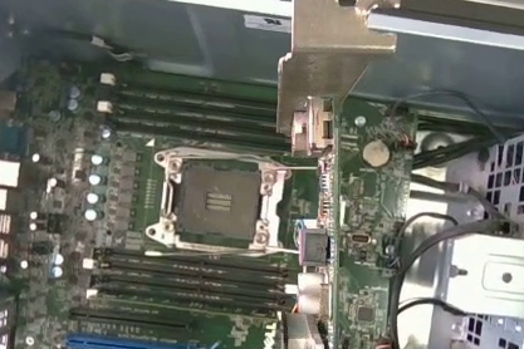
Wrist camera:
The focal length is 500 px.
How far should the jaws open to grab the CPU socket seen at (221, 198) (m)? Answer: I'd estimate 0.086 m.
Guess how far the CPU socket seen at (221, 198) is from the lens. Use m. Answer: About 0.372 m.
